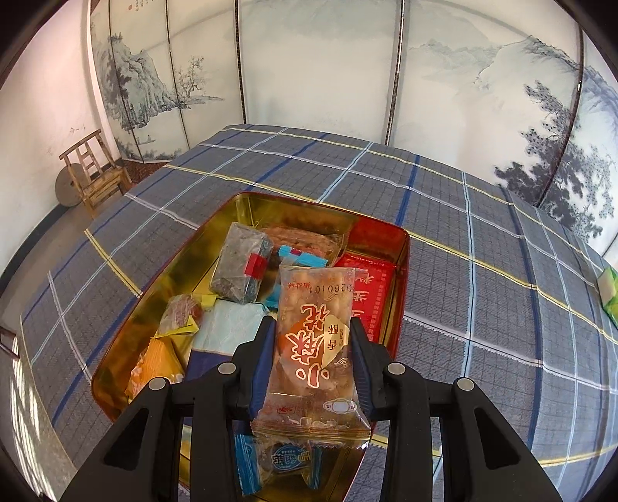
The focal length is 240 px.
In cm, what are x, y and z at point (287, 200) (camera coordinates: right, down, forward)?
(-2.2, -5.9, 22.3)

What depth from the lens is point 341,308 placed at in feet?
0.387

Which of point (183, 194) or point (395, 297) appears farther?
point (183, 194)

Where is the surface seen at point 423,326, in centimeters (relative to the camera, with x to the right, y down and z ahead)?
(10.2, 5.8, 19.0)

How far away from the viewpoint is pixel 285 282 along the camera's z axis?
0.135 meters

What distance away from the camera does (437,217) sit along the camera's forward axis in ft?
0.961

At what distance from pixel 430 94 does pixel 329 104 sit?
287 millimetres

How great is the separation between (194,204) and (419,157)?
1.432 feet

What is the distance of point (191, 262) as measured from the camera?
194mm

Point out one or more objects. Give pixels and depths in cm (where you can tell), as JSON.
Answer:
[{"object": "plaid table", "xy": [483, 239], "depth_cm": 26.7}, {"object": "clear pastry pack", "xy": [315, 348]}, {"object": "green packet", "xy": [609, 294]}]

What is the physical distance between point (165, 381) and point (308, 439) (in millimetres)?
66

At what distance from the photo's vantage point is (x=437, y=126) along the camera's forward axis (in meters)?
0.482

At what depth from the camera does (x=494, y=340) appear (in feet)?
0.567

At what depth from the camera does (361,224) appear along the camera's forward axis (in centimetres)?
21.4

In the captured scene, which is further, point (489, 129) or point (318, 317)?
point (489, 129)

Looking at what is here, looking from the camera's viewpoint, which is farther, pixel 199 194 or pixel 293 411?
pixel 199 194

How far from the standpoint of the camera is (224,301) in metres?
0.185

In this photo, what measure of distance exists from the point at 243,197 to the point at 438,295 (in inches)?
8.73
